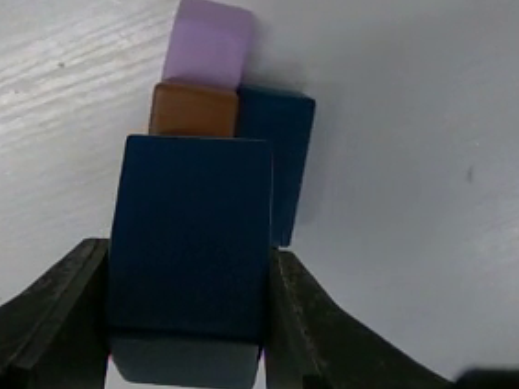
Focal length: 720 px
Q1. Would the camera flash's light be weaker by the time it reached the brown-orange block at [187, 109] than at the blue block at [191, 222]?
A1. yes

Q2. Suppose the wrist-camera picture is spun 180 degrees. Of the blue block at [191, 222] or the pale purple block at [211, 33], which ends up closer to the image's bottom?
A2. the pale purple block

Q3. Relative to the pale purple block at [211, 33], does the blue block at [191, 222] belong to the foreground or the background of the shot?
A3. the foreground

